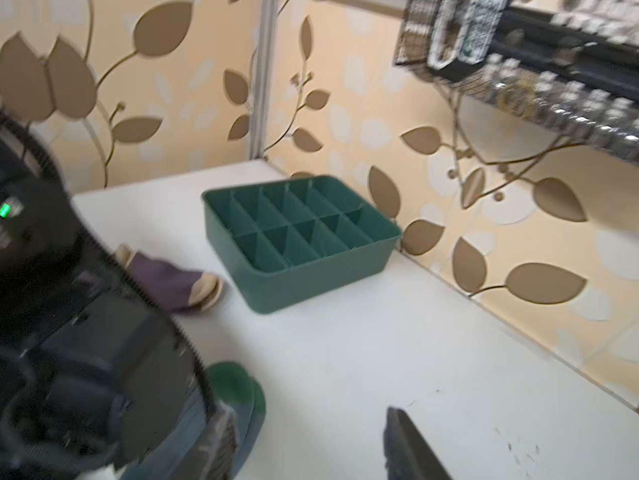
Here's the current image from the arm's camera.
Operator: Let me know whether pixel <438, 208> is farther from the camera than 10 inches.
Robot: Yes.
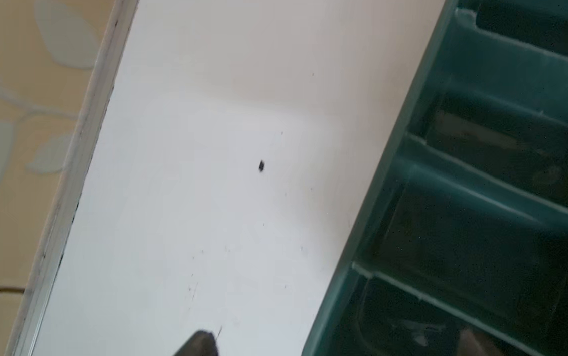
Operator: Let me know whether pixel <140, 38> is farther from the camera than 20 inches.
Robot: No.
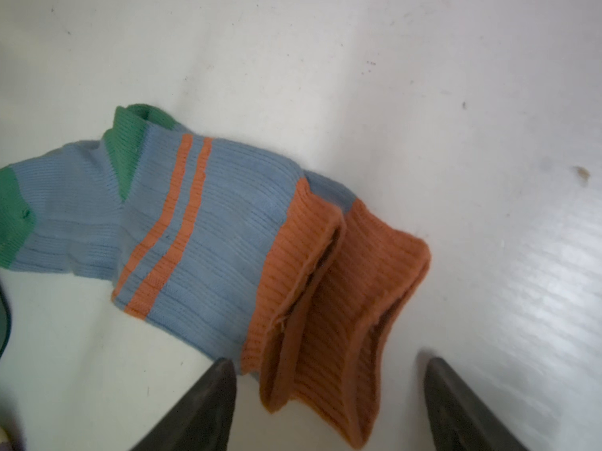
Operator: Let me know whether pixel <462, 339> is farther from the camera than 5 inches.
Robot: No.
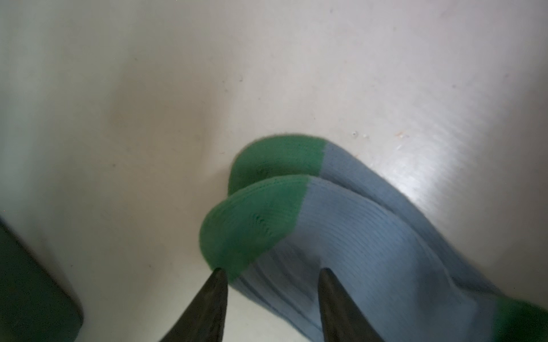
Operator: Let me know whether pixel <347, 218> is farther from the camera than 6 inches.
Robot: No.
